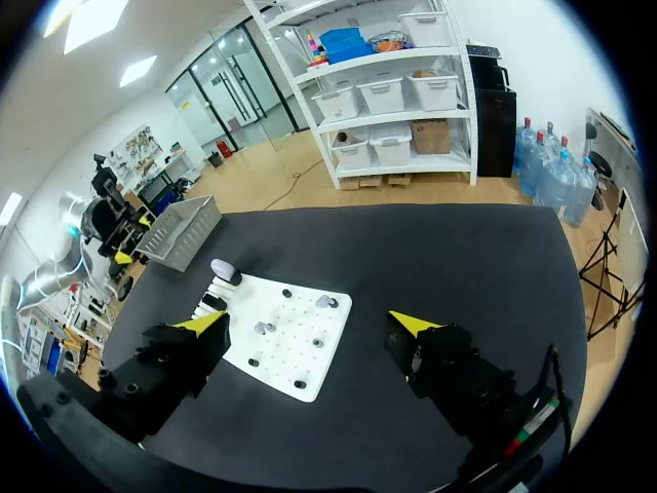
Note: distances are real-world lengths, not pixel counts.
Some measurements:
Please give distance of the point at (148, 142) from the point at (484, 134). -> 521.0 cm
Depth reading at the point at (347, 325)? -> 27.4 cm
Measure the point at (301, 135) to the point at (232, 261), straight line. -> 332.7 cm
